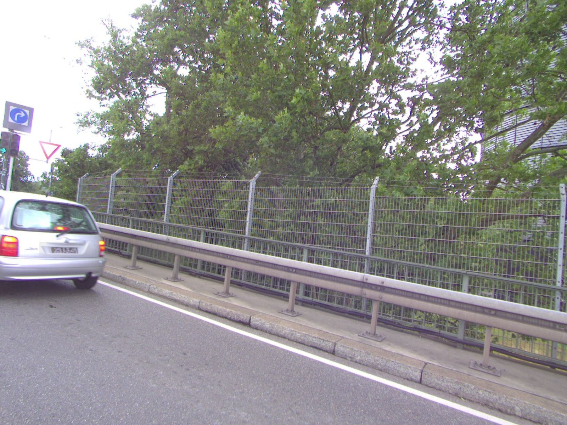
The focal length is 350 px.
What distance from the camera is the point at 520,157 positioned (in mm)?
7243

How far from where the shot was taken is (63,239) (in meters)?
4.78

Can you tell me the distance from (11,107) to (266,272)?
46.4 feet

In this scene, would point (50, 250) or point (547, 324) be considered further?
point (50, 250)

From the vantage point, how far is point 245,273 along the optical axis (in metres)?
6.97

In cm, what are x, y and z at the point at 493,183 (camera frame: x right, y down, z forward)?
(462, -60, 761)

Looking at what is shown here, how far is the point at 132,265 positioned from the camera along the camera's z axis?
7921 mm

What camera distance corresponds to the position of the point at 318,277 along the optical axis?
16.7 ft

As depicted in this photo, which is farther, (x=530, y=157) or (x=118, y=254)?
(x=530, y=157)

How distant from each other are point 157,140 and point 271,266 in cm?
868

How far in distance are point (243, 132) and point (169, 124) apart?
7082 mm

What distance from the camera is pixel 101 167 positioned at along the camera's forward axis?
15.7 m

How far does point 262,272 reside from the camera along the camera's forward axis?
5.57 metres

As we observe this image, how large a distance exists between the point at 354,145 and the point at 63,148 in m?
15.8

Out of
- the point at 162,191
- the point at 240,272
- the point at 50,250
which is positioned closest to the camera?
the point at 50,250

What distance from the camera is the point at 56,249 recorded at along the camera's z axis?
4.69m

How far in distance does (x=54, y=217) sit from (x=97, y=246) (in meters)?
0.77

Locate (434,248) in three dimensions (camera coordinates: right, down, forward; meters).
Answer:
(2.78, 0.63, 6.36)

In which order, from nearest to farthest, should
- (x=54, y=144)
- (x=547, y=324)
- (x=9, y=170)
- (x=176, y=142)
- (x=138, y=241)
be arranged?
(x=547, y=324)
(x=138, y=241)
(x=176, y=142)
(x=54, y=144)
(x=9, y=170)

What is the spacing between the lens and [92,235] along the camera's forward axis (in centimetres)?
556

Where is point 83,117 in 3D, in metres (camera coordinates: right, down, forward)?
(-11.12, -5.08, 19.81)

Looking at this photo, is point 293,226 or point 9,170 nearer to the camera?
point 293,226

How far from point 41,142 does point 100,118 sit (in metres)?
4.57
